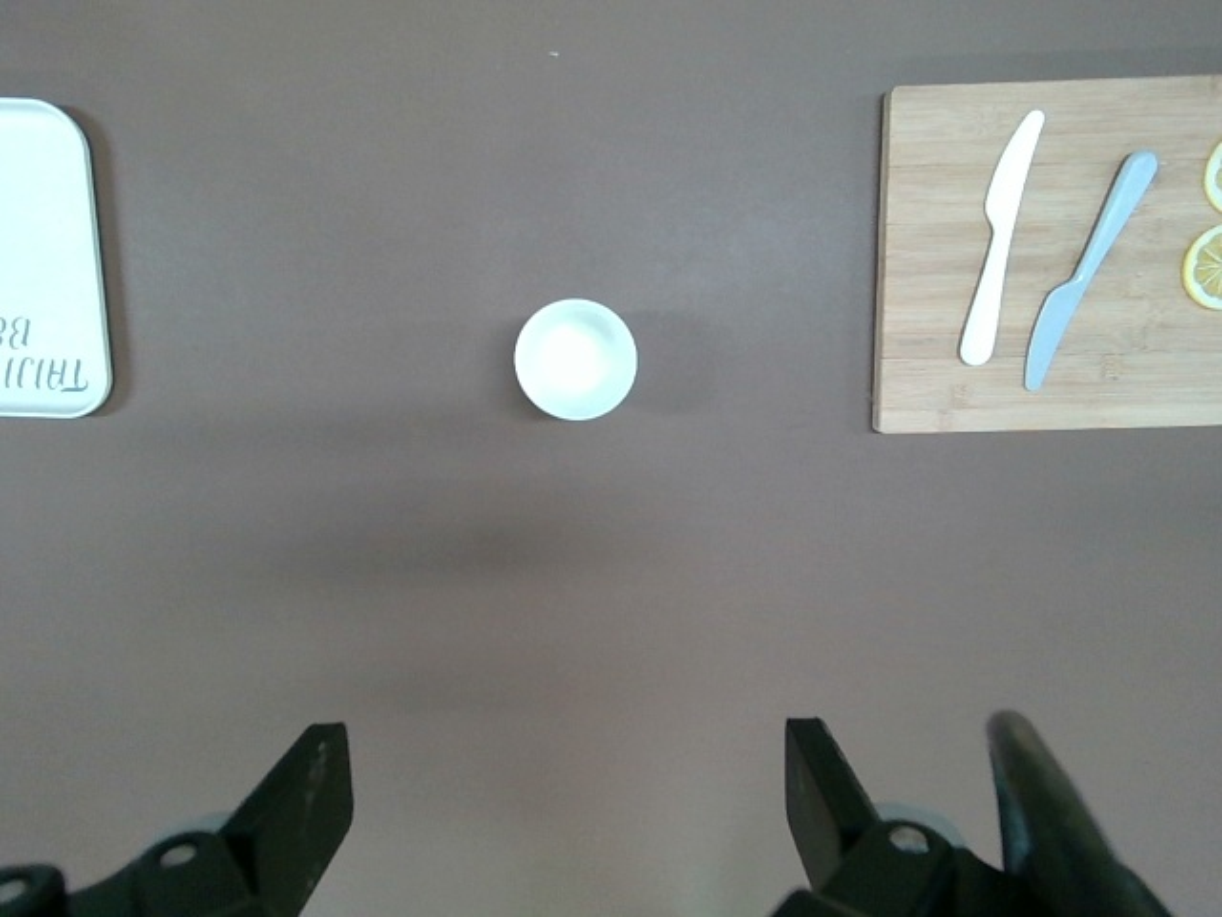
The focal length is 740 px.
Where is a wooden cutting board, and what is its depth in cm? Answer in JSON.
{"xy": [1138, 358], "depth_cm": 52.9}
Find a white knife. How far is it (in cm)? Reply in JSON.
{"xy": [1003, 199], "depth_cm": 50.6}
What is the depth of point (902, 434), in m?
0.55
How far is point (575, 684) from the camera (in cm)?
59.1
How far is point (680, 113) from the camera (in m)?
0.51
